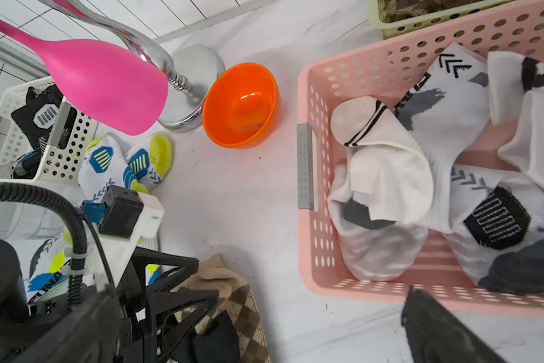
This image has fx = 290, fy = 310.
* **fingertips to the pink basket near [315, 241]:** 181 mm.
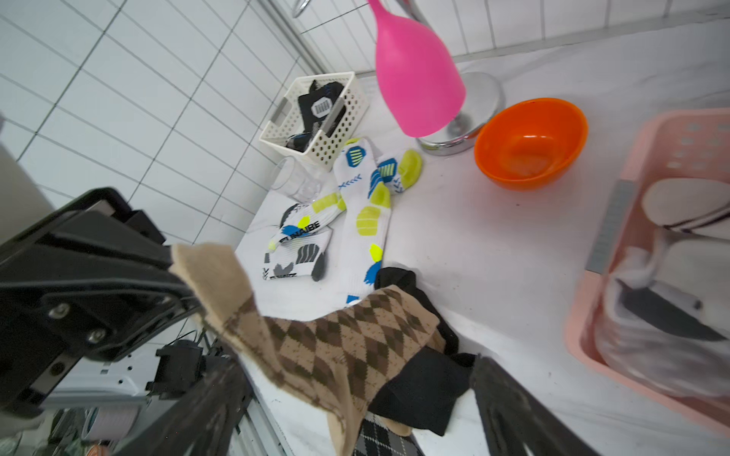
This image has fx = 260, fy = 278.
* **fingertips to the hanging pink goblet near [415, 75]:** 257 mm.
